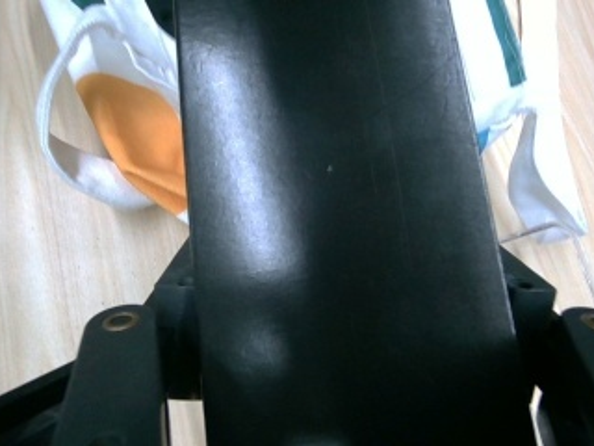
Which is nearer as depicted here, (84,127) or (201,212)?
(201,212)

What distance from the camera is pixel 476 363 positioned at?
67mm

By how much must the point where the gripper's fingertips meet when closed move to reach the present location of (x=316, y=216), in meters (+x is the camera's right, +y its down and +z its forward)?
(-0.006, -0.008, -0.042)

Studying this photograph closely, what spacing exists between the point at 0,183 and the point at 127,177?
3.23 inches

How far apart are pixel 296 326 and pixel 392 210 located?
0.026 metres

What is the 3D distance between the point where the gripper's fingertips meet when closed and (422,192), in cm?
4.5

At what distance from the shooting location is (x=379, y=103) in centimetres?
7.3

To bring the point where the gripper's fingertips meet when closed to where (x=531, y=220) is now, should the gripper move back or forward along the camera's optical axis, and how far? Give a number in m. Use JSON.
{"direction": "forward", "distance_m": 0.100}

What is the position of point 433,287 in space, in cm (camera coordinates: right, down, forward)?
(2.3, 1.1, 6.9)

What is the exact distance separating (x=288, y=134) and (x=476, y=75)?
0.591 ft

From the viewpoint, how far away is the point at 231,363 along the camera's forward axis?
0.066 meters

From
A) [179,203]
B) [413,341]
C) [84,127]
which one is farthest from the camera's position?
[84,127]

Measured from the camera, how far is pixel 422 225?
71 millimetres

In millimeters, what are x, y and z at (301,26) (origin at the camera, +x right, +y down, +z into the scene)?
(1, -37, 76)

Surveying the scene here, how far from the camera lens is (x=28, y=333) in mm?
206

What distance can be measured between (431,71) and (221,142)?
0.040 meters

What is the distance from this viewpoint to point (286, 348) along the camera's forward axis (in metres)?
0.067

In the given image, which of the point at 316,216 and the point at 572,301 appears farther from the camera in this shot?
the point at 572,301

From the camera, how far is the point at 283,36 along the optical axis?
0.075m

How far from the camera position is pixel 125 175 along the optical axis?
198 millimetres

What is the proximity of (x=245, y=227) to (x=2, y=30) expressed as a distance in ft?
0.872

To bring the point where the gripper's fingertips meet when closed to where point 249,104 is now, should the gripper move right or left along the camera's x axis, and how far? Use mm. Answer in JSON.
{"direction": "left", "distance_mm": 18}

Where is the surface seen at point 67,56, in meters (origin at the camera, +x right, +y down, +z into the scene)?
(-0.097, -0.070, 0.169)

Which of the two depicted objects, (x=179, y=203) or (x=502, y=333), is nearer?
(x=502, y=333)

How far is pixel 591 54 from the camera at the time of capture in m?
0.323

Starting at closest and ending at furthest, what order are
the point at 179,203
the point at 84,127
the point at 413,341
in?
the point at 413,341 < the point at 179,203 < the point at 84,127

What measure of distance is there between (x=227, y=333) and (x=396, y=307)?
0.029 m
